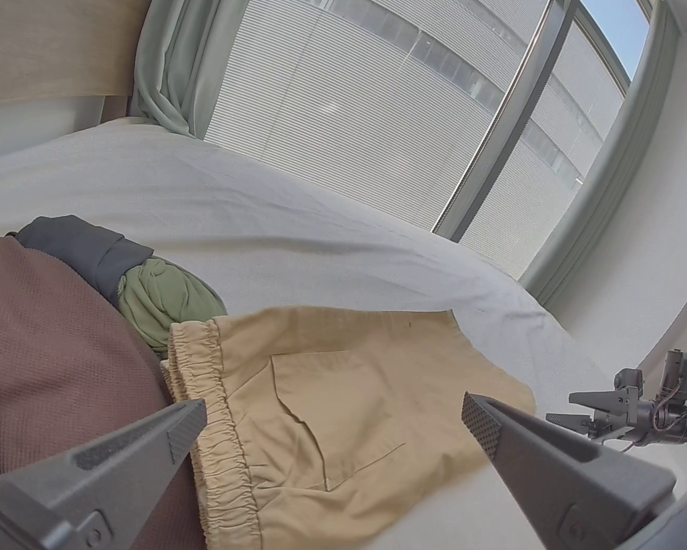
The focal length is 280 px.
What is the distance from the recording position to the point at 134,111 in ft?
2.40

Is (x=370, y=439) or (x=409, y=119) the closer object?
(x=370, y=439)

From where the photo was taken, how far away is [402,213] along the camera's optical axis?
4.619ft

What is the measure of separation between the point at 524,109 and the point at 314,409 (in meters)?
1.58

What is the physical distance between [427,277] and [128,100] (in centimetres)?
118.2

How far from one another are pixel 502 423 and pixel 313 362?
0.689 ft

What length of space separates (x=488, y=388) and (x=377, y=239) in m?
0.51

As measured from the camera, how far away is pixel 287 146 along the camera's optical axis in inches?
43.79

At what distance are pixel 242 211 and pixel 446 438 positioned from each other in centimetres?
51.6

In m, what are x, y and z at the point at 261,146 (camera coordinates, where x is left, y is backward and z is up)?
(0.353, -1.086, 0.558)

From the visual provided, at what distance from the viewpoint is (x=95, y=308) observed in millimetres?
170

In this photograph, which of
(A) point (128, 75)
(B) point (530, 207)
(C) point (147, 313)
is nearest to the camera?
(C) point (147, 313)

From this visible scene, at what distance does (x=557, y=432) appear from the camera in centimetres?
5.5

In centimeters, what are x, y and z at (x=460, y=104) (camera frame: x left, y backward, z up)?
(-58.4, -114.9, 82.7)

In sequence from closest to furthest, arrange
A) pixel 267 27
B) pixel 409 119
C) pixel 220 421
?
pixel 220 421, pixel 267 27, pixel 409 119

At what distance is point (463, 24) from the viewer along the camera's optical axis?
3.058 ft

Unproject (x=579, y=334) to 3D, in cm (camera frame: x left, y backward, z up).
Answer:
(-163.0, -154.3, -42.4)

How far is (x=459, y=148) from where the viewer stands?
1276mm

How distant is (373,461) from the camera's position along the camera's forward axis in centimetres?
21.2

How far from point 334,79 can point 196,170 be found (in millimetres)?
756

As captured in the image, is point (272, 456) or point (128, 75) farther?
point (128, 75)

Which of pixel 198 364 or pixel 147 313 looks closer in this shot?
pixel 198 364

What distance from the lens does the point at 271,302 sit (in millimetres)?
351
